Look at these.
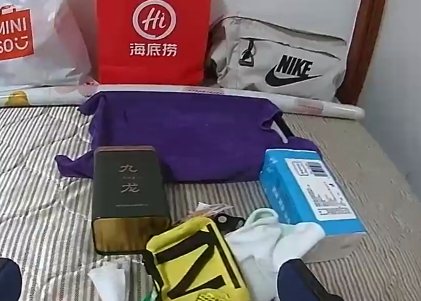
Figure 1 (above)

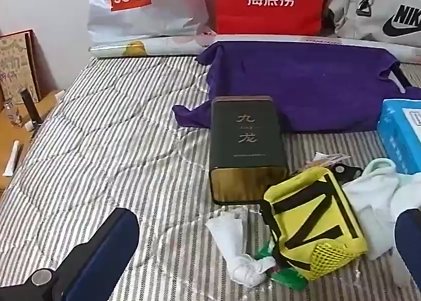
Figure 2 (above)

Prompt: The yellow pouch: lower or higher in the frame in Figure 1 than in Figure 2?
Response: lower

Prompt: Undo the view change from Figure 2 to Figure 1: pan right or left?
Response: left

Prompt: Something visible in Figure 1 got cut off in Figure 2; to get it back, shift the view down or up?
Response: up

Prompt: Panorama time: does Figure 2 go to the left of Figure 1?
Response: yes

